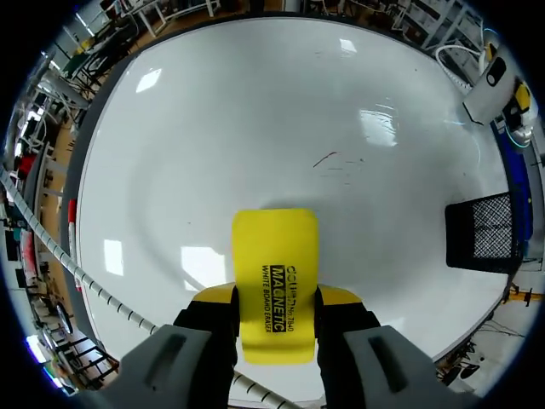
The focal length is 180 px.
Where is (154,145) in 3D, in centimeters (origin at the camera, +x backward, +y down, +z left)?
(-14.9, -6.7, 13.0)

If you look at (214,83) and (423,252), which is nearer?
(423,252)

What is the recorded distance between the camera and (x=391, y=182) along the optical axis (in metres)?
0.140

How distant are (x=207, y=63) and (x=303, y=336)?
0.982ft

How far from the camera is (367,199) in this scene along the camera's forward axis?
0.139 meters

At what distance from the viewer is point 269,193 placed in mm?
140

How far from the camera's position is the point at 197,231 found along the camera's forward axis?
0.137 metres

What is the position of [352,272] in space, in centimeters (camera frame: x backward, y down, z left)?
(-13.1, 5.2, -6.1)

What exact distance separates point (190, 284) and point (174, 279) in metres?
0.016

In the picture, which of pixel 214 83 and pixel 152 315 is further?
pixel 214 83

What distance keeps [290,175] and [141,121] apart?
0.197 meters

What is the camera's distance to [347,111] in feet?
0.494

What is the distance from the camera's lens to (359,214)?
0.137 metres

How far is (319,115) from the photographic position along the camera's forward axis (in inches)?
5.90

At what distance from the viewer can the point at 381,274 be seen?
0.425 feet

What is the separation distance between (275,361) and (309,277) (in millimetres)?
64

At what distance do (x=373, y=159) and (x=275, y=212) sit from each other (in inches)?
4.36

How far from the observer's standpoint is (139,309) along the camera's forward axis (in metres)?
0.126

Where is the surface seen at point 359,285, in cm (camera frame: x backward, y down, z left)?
(-12.9, 6.4, -6.9)

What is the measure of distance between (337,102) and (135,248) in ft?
0.824
